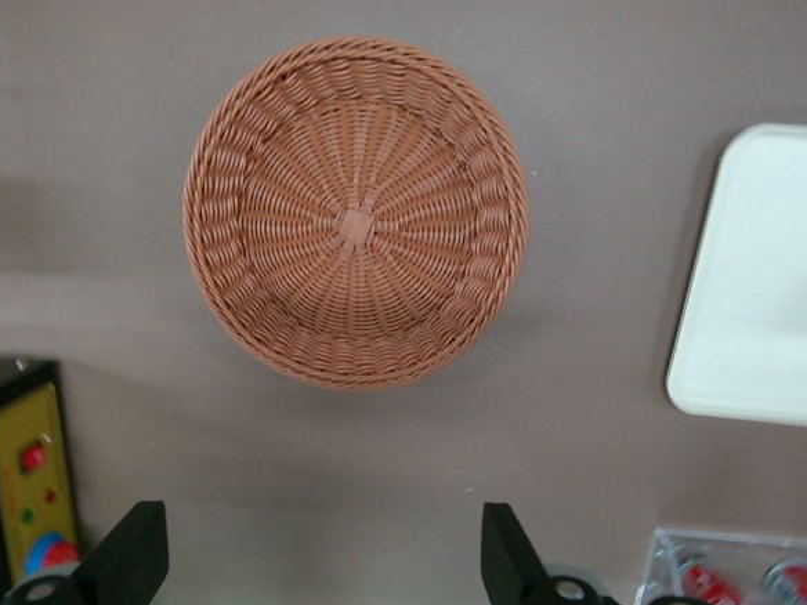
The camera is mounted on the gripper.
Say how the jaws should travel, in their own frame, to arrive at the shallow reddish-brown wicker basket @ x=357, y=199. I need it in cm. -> Roughly 0 cm to the right, 12 cm up and 35 cm forward.
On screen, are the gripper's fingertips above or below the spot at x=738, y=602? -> The gripper's fingertips appear above the spot at x=738, y=602 in the shot.
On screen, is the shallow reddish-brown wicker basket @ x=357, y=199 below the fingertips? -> No.
